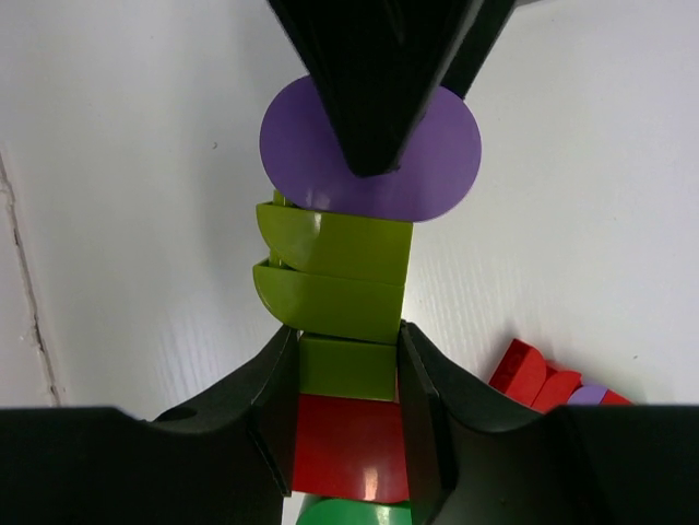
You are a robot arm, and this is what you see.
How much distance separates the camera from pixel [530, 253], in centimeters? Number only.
29.7

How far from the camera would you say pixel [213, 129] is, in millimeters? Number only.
274

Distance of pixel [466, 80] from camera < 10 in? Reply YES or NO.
YES

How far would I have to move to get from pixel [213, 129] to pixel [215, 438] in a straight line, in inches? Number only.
10.1

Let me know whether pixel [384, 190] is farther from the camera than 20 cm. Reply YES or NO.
NO

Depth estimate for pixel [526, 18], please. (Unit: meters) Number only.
0.287

